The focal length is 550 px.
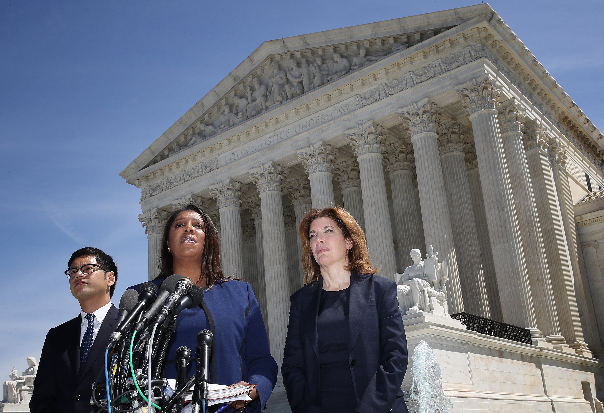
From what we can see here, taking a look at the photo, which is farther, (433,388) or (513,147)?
(513,147)

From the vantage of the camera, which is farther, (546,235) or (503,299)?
(546,235)

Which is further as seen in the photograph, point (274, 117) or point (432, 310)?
point (274, 117)

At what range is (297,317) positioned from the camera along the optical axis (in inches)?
189

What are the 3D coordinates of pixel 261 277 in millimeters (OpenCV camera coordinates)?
(-2459, 4332, 33844)

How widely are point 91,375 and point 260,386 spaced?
6.18ft

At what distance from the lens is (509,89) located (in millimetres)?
22906

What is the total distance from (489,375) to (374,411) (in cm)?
1327

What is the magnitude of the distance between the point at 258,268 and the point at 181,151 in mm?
8501

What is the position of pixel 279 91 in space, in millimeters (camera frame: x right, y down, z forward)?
(-1169, -5873, 28141)

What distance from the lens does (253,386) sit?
3996mm

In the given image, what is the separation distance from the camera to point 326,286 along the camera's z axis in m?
4.91

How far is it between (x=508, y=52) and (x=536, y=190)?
20.1 feet

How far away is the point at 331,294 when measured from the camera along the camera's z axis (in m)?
4.82

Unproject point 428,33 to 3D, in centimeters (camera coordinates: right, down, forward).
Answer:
(535, -733, 2336)

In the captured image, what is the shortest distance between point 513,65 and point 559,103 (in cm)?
466

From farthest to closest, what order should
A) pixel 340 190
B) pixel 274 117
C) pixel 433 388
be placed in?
pixel 340 190 → pixel 274 117 → pixel 433 388

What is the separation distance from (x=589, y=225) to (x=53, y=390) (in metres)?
26.1

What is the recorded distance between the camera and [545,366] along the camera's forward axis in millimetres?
18594

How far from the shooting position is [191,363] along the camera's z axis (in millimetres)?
4172

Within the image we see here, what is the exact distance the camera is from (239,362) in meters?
4.38

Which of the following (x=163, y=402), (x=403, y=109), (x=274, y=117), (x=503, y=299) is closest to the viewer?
(x=163, y=402)

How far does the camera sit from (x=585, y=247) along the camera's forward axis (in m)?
25.9
